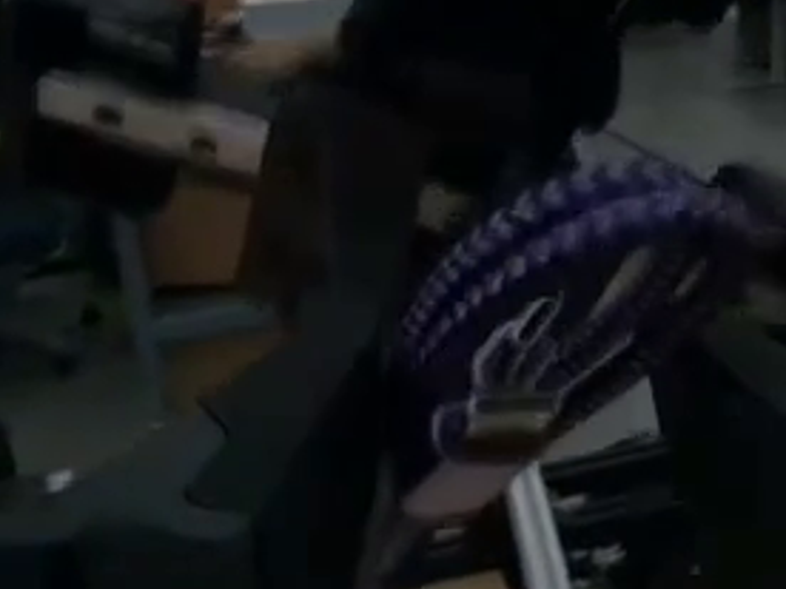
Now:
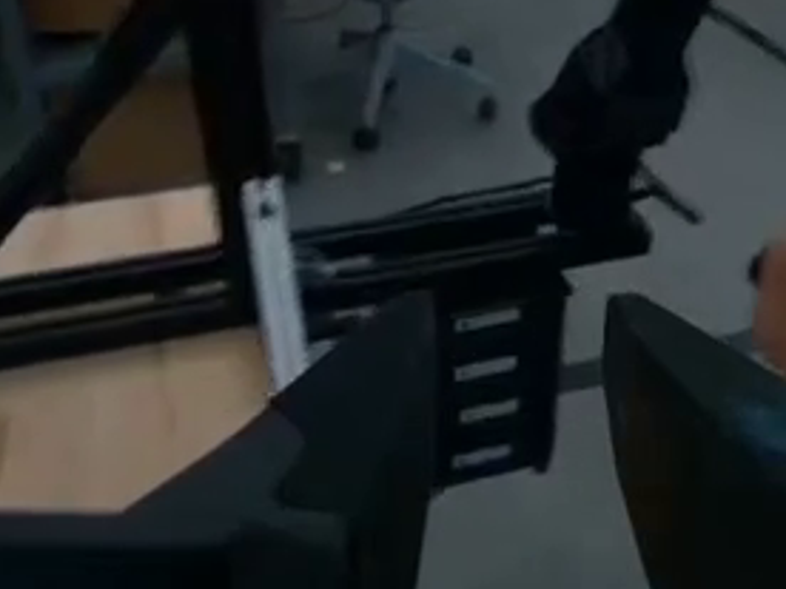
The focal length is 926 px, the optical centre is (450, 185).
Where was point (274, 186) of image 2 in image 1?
hidden
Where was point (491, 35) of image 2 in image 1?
hidden
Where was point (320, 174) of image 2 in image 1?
hidden
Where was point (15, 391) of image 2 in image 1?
out of view
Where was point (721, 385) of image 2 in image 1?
on the gripper
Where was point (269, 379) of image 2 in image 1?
out of view
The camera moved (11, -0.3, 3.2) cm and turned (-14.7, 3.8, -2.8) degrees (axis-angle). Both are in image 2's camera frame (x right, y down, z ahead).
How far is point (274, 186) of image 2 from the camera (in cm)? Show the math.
Match in image 1: hidden, so can't triangulate
Depth by eye ≈ 57.0 cm
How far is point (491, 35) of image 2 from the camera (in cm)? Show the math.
Match in image 1: hidden, so can't triangulate
Depth by eye ≈ 351.4 cm
